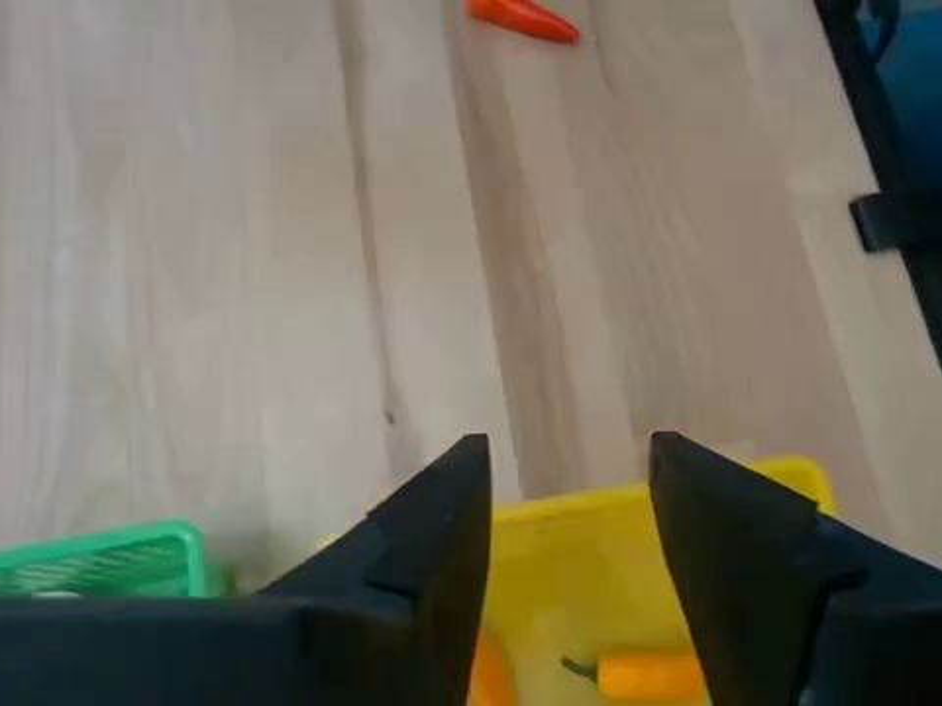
**Which way is the yellow basket located at (x=605, y=571) from the fingertips, left or right, and how far?**
Roughly 0.025m right.

**Which direction, up or down in its own view, must the hand go to point right at the yellow basket located at (x=605, y=571)?**
Camera frame says down.

**How far ahead, along the approach direction, is the yellow basket located at (x=605, y=571) from the gripper fingers?**
0.094m from the fingertips.

